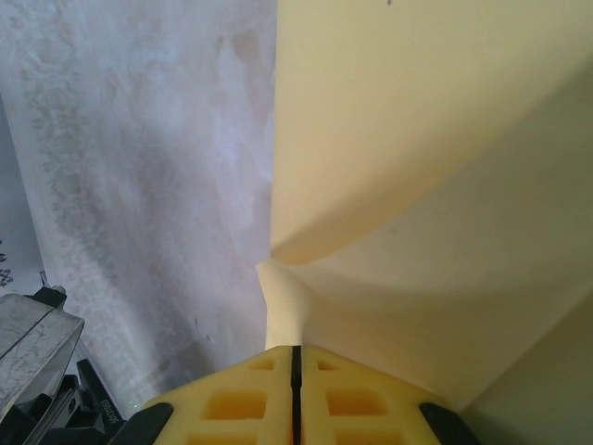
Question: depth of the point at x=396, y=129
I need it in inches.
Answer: Looks like 2.4 inches.

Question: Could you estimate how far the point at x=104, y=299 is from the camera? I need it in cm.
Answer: Close to 26.2 centimeters.

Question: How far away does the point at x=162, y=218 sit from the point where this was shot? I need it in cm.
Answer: Its depth is about 14.5 centimeters.

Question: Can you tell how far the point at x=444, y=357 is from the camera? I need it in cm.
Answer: Close to 6.5 centimeters.

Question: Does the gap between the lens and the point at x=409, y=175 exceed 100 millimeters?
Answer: No

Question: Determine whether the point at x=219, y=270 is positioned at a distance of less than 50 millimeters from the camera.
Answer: No

